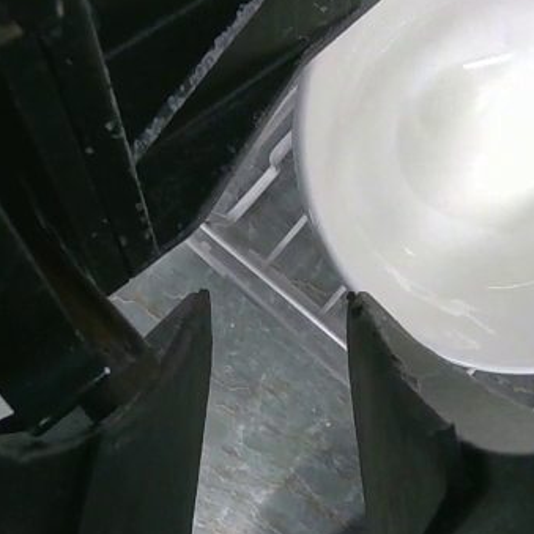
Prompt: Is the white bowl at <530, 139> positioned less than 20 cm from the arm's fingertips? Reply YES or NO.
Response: YES.

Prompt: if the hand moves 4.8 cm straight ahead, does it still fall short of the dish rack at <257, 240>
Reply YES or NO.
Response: YES.

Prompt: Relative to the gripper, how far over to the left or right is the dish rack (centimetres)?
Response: 1.0 cm left.

